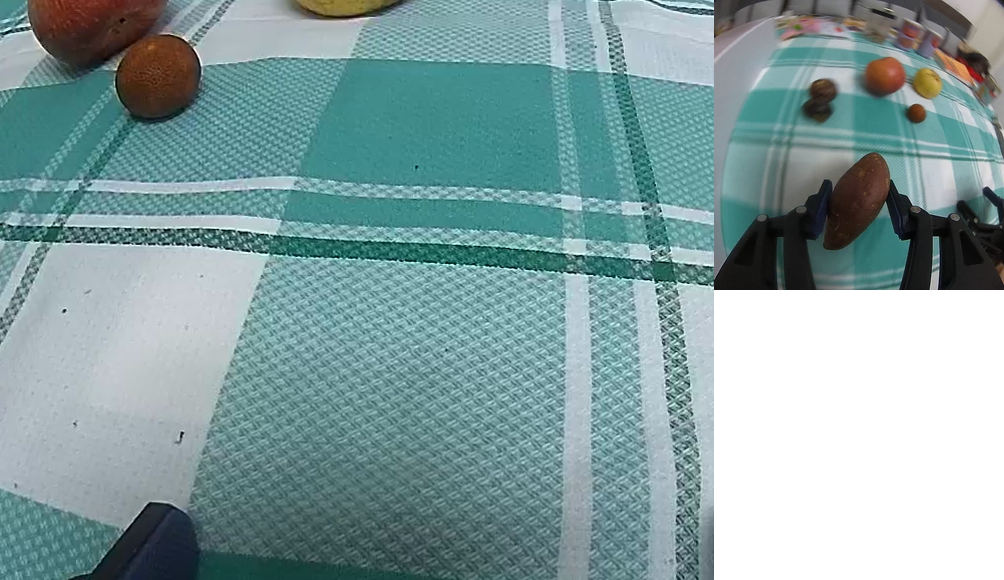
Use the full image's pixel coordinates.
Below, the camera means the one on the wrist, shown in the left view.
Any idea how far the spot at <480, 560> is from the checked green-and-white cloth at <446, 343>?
4.9 cm
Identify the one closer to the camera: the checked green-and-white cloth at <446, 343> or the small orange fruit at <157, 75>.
the checked green-and-white cloth
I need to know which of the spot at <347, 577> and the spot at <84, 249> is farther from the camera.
the spot at <84, 249>
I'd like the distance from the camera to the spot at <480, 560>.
10.1 cm
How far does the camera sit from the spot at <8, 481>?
12.4 cm
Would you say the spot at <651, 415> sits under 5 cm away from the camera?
nope
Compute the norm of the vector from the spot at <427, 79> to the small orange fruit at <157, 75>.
9.4 cm
